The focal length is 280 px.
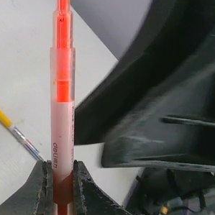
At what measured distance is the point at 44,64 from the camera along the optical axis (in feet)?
1.887

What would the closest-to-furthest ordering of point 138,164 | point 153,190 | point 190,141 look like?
point 138,164, point 190,141, point 153,190

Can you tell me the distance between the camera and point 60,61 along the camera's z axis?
111 mm

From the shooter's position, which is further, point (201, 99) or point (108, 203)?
point (201, 99)

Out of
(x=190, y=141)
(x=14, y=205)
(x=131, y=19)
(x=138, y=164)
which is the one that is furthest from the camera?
(x=131, y=19)

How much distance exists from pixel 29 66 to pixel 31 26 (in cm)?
12.0

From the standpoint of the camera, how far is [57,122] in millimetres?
116

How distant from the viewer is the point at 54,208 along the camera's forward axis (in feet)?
0.399

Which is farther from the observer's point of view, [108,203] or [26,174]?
[26,174]

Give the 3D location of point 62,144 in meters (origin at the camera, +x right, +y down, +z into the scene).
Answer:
(-0.019, 0.016, 0.118)

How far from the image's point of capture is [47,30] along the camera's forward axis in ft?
2.109

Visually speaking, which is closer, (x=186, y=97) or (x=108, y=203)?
(x=108, y=203)

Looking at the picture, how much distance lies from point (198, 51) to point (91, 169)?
400 mm

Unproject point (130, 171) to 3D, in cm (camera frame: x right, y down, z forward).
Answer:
(4.7, 13.3, 58.8)

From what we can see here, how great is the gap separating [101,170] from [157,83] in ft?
1.260

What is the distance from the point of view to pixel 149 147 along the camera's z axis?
13.7 cm

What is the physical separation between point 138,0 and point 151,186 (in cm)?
46.1

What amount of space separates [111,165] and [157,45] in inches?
3.11

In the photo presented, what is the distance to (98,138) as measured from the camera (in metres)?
0.154

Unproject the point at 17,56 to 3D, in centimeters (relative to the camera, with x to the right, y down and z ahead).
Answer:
(-17.2, -9.8, 53.3)

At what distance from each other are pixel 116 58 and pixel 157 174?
0.374 meters

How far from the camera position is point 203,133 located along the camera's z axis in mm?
162

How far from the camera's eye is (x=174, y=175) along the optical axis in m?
0.531
